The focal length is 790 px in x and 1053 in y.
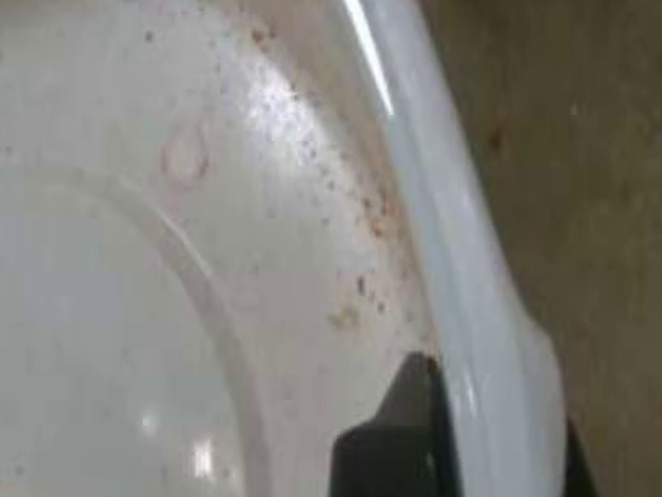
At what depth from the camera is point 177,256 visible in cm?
19.1

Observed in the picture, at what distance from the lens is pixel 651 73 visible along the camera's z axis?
62.8 cm

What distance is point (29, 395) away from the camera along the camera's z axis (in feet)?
0.642

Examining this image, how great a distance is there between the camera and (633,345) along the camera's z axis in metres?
0.635

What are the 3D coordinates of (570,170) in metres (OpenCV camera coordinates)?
(0.200, -0.048, 0.651)

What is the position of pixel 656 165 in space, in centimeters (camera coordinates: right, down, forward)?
(26.3, -5.0, 62.8)

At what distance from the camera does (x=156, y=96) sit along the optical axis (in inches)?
7.51

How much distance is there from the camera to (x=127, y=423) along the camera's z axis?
190mm

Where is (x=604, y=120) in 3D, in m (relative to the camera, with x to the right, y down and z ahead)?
(0.225, -0.078, 0.641)

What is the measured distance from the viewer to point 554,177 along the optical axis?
65.5cm

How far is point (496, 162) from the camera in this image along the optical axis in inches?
26.48

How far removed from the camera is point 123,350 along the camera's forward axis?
0.192m
